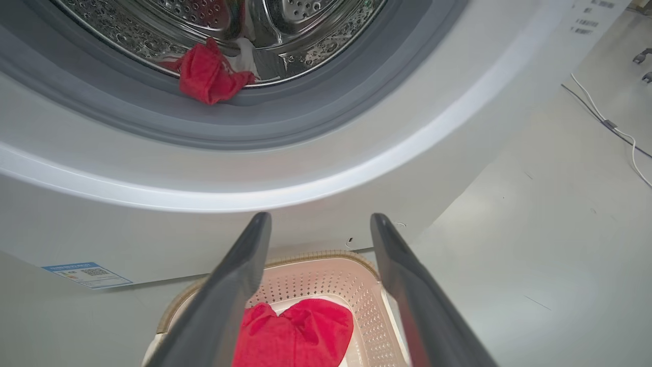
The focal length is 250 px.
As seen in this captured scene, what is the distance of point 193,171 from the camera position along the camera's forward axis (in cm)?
22.6

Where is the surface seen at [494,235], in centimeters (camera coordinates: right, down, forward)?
(36.4, 12.2, 53.2)

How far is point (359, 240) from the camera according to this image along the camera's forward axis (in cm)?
41.2

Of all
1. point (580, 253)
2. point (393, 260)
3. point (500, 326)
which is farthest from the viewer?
point (580, 253)

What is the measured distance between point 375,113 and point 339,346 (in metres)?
0.286

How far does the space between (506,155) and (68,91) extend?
0.879m

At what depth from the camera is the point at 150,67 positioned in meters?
0.199

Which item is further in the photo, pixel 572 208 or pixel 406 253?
pixel 572 208

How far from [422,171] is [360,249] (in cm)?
22.8

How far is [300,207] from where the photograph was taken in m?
0.277

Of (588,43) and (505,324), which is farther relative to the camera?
(505,324)

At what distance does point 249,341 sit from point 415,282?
294mm

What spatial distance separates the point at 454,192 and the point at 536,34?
0.700ft

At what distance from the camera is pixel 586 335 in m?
0.422

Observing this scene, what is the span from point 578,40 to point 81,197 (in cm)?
40.7

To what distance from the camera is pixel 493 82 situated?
19.9 cm

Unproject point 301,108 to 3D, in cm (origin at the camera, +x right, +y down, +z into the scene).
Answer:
(-2.1, -5.8, 20.7)

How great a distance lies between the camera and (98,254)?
27.0cm

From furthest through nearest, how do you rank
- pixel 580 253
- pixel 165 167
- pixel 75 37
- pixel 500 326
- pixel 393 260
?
pixel 580 253 > pixel 500 326 > pixel 165 167 > pixel 75 37 > pixel 393 260

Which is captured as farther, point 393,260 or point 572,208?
point 572,208

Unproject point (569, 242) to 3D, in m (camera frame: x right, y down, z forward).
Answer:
(0.558, 0.147, 0.549)

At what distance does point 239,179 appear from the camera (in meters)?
0.246

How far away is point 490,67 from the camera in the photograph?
0.639 ft
